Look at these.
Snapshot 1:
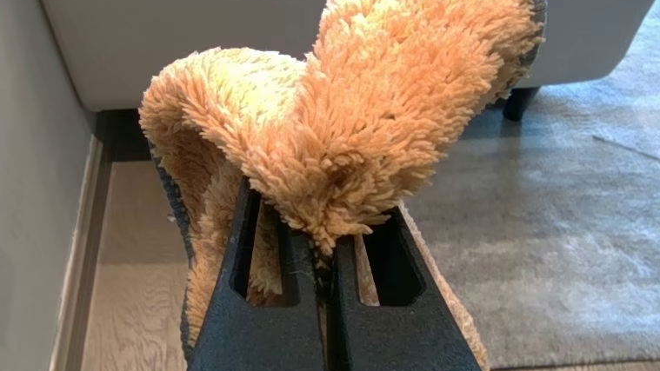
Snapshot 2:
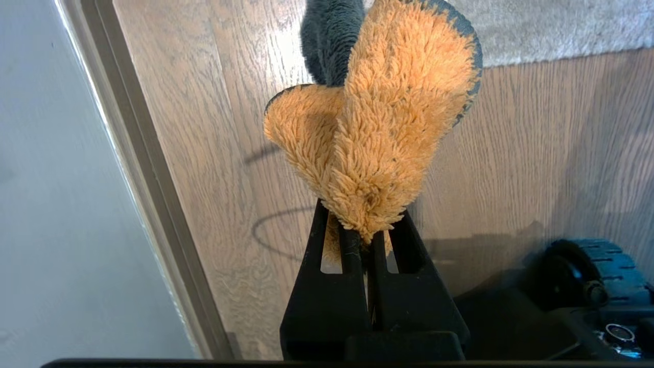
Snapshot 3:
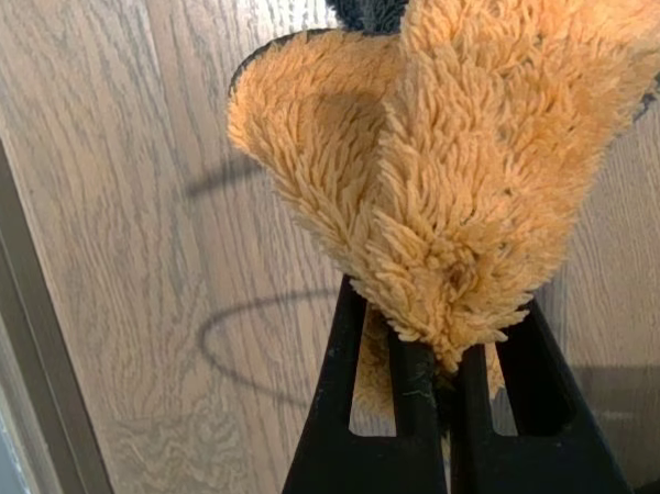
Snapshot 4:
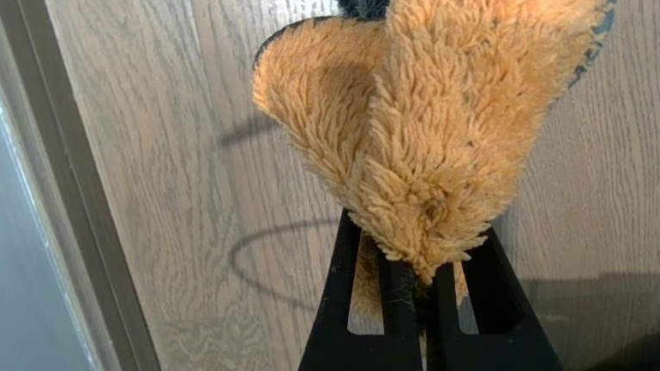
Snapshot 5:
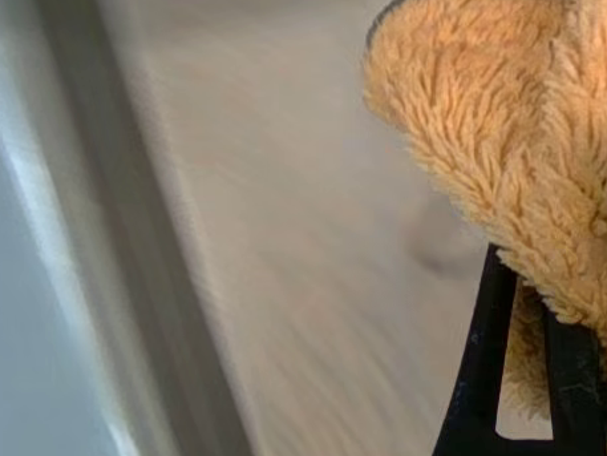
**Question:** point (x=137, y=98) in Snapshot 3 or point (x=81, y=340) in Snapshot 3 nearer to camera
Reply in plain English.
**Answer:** Point (x=137, y=98) in Snapshot 3, I think.

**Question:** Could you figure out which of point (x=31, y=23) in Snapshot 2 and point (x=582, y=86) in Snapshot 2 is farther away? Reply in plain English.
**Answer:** Point (x=582, y=86) in Snapshot 2 is further.

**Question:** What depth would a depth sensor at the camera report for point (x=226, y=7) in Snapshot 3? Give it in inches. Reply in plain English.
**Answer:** Looks like 17.4 inches.

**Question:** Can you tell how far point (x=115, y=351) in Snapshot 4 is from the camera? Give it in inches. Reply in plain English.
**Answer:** Approximately 20.3 inches.

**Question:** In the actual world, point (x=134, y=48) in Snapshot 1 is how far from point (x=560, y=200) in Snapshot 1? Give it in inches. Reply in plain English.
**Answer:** Around 28.1 inches.

